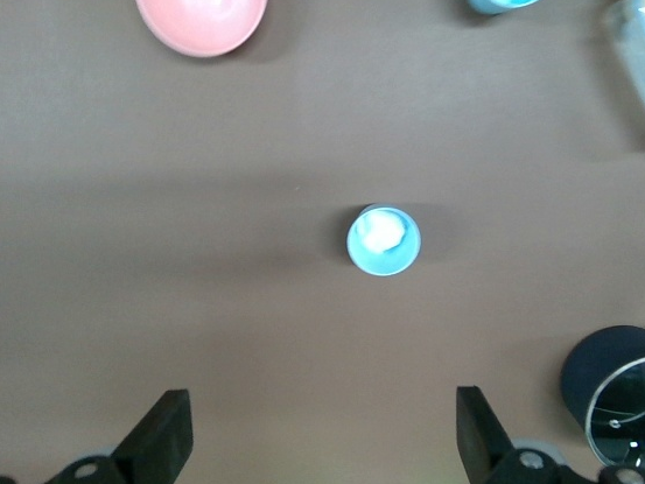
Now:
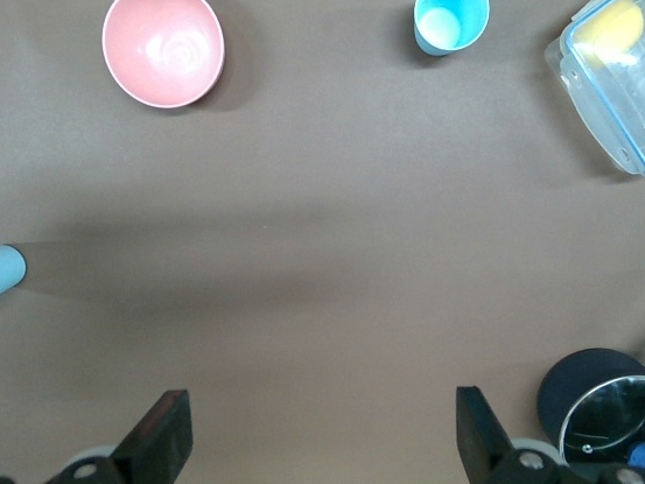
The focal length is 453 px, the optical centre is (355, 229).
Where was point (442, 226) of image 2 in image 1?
[480, 196]
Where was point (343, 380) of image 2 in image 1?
[368, 348]
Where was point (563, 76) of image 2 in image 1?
[622, 42]
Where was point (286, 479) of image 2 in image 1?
[305, 444]
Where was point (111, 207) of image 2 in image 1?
[135, 160]
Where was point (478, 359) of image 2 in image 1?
[506, 332]
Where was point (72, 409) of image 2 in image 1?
[90, 367]
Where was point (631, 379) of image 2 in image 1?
out of view
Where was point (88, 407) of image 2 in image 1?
[105, 366]
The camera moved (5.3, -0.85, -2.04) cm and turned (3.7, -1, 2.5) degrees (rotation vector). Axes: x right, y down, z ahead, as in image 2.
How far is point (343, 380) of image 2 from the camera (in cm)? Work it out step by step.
Match in image 1: (368, 348)
Lens distortion: small
Without the rotation = (368, 348) rotated by (-3.7, 1, -2.5) degrees = (382, 379)
Shift in x = 382 - 343 = 39 px
Pixels from centre = 382 - 355 = 27 px
Depth = (focal length * move right - pixels from centre * move ahead) / shift = (453 * 5.3 - 27 * (-2.04)) / 39 = (2400.9 - (-55.08)) / 39 = 2455.98 / 39 = 63.0 cm
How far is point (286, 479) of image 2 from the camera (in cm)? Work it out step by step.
Match in image 1: (305, 444)
Lens distortion: small
Without the rotation = (305, 444) rotated by (-3.7, 1, -2.5) degrees = (322, 483)
Shift in x = 322 - 286 = 36 px
Pixels from centre = 322 - 355 = -33 px
Depth = (focal length * move right - pixels from centre * move ahead) / shift = (453 * 5.3 - (-33) * (-2.04)) / 36 = (2400.9 - 67.32) / 36 = 2333.58 / 36 = 64.8 cm
